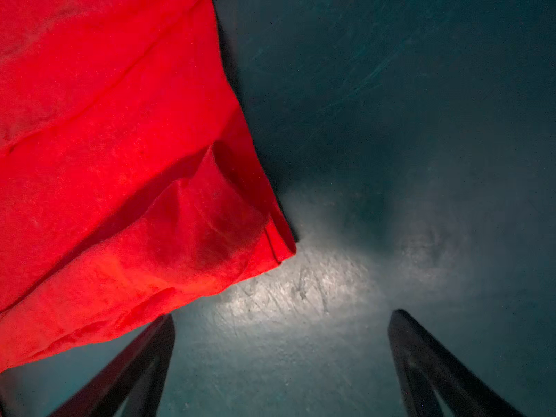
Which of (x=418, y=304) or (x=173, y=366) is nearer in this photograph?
(x=418, y=304)

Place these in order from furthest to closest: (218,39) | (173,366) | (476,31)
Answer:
(173,366)
(218,39)
(476,31)

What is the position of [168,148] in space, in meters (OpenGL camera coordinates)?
(-0.067, 0.034, -0.138)

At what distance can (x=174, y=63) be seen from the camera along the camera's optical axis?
126 millimetres

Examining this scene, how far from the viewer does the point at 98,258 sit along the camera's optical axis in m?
0.133

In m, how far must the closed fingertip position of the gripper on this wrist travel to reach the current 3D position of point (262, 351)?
0.075

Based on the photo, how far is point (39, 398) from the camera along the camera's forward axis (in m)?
0.247

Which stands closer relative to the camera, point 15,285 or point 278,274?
point 278,274

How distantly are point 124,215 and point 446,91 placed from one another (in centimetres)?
19.5

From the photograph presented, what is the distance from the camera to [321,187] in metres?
0.124

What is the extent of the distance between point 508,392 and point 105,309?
23.9 centimetres

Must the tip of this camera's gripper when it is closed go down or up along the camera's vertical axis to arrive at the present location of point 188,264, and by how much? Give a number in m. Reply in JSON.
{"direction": "up", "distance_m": 0.023}

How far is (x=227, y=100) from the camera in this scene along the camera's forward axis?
0.124 meters

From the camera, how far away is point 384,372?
140 mm

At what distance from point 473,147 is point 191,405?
0.244 meters

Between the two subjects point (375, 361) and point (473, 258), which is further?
point (375, 361)

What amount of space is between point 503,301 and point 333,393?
10.5 cm

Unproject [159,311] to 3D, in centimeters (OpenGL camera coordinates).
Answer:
(-8.2, -6.6, -16.0)

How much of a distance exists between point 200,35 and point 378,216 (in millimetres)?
128

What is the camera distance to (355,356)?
0.467 ft

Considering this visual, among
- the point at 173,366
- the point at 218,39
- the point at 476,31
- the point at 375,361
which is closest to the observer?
the point at 476,31

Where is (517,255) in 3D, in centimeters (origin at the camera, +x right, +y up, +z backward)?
(10.9, -2.0, -11.1)

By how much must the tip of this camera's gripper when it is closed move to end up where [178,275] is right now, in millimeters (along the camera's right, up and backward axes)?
(-44, 17, -16)

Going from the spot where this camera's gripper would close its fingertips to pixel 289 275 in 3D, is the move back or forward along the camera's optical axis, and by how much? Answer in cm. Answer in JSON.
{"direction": "forward", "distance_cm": 4.5}

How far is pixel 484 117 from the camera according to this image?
0.102m

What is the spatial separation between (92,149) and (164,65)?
0.076 m

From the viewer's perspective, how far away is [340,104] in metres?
0.113
